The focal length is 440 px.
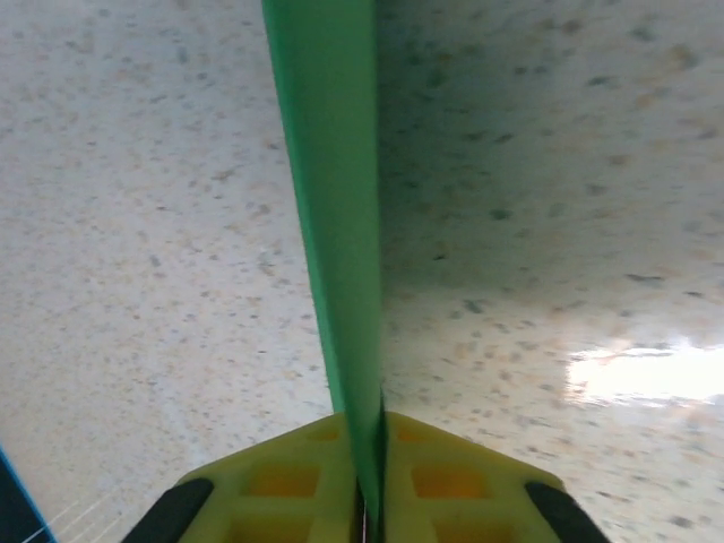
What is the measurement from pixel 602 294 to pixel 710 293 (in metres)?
0.020

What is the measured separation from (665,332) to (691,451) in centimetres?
3.2

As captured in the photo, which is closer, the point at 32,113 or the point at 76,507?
the point at 32,113

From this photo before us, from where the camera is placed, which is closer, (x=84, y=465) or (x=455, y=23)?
(x=455, y=23)

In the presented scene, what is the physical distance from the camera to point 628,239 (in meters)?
0.094

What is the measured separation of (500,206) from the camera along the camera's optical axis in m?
0.105

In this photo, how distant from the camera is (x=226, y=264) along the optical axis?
0.536 feet

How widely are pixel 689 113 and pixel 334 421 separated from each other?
88mm

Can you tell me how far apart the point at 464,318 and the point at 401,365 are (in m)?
0.029

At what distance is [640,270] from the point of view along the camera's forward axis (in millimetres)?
95

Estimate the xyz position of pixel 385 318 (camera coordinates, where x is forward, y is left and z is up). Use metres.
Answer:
(0.135, -0.007, -0.015)

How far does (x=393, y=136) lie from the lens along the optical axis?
112 millimetres

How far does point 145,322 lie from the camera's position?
8.22 inches

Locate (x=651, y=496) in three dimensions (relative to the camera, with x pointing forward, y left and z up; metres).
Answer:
(0.112, -0.074, -0.058)

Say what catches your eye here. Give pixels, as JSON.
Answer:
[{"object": "narrow green strip", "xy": [333, 214]}]

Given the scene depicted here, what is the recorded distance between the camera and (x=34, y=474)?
0.415 metres

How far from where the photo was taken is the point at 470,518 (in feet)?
0.182

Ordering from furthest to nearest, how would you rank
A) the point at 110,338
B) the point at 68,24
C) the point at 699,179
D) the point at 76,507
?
the point at 76,507, the point at 110,338, the point at 68,24, the point at 699,179
